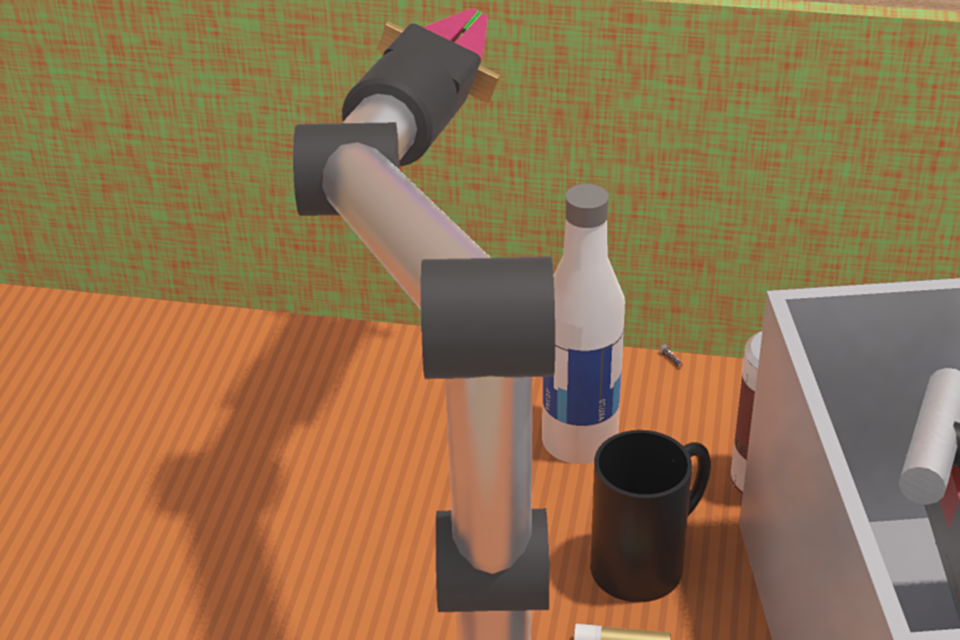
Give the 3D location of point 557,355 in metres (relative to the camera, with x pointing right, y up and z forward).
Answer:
(0.057, -0.026, 1.188)

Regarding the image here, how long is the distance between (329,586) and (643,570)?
0.225 metres

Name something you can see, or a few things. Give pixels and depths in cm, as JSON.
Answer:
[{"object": "mug", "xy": [643, 524], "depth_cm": 108.8}]

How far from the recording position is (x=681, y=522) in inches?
43.50

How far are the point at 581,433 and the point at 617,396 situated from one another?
0.039 meters

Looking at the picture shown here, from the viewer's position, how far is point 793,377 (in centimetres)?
100.1

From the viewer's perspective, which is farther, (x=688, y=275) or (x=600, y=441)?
(x=688, y=275)

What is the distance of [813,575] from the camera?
0.984 metres

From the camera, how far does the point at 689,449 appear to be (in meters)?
1.127

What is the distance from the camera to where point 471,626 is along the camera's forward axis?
0.948 metres

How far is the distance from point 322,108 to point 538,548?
847 mm

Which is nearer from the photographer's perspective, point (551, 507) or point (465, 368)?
point (465, 368)

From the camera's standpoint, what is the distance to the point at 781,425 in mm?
1041

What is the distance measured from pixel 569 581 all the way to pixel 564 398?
0.460ft

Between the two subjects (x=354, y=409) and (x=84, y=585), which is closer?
(x=84, y=585)

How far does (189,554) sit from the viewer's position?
3.874 feet

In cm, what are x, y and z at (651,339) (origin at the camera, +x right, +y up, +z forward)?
(18.9, -2.1, 177.1)

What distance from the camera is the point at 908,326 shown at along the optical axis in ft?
3.519
